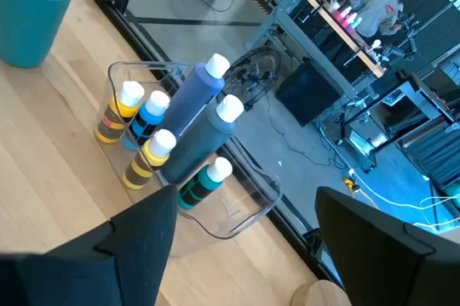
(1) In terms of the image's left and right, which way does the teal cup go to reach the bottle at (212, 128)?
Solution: Right
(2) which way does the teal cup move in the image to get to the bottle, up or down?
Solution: Down
